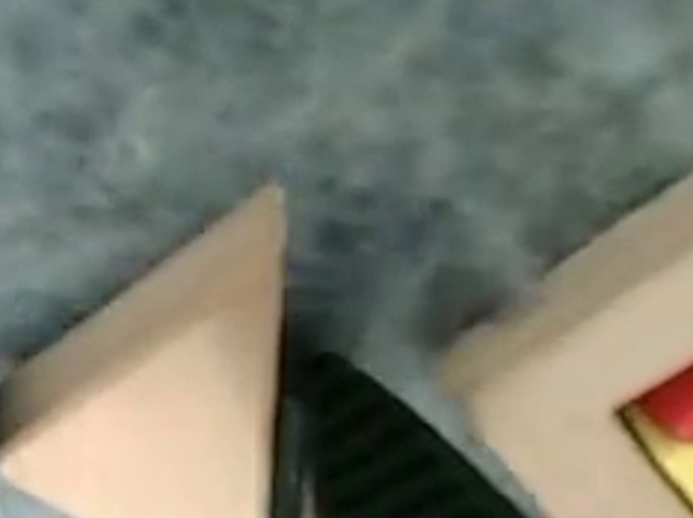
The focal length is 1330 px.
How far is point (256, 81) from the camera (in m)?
0.111
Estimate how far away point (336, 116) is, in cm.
11.3
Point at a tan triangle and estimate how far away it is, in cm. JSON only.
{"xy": [173, 409], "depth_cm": 11.4}
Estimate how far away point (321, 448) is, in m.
0.110
